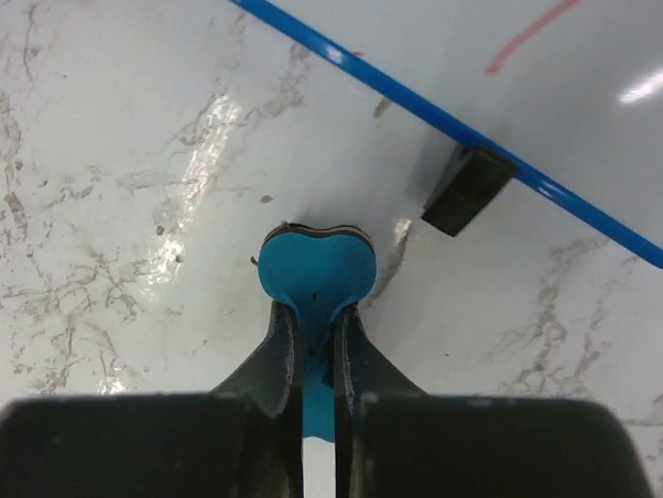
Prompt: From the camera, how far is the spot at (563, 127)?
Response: The spot at (563, 127) sits about 0.150 metres away.

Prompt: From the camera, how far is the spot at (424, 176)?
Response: The spot at (424, 176) sits about 0.155 metres away.

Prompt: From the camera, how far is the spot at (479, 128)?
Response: The spot at (479, 128) sits about 0.150 metres away.

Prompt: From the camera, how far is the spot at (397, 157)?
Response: The spot at (397, 157) sits about 0.154 metres away.

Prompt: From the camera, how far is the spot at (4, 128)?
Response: The spot at (4, 128) sits about 0.155 metres away.

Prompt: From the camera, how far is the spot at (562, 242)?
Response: The spot at (562, 242) sits about 0.159 metres away.

